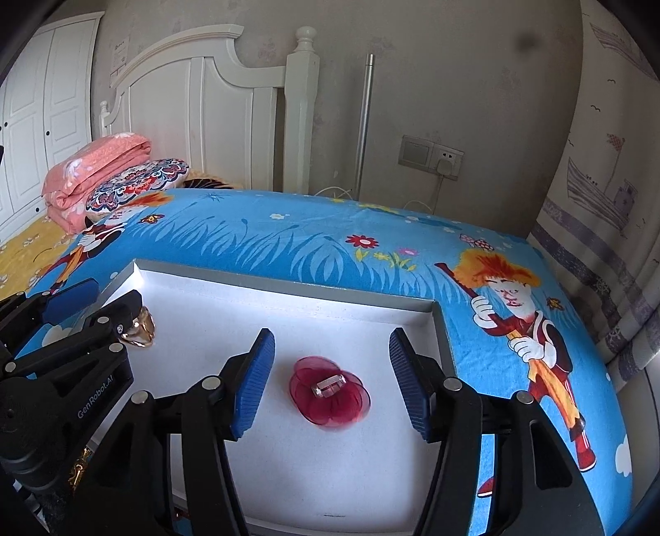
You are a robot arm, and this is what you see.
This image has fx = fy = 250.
Operator: Find out if point [221, 120] is farther than 40 inches from the camera
Robot: no
Operator: Of the two, point [410, 222] and point [343, 489], which one is farther back?
Robot: point [410, 222]
Operator: Give me the range from the camera to point [492, 332].
Robot: 8.4 inches
Operator: Compare the depth of point [151, 330] and point [347, 201]; which is closer to the camera?
Robot: point [151, 330]
Operator: Estimate the real-world distance between point [376, 134] and point [151, 330].
Robot: 27.6 inches
Operator: How far from the camera would you say point [376, 134] is?
Robot: 25.1 inches
Operator: How far is it from point [343, 489] over to point [410, 222]?
Robot: 14.3 inches
Operator: Length of the straight line joining point [221, 120] and point [347, 201]?
Robot: 25.6 inches
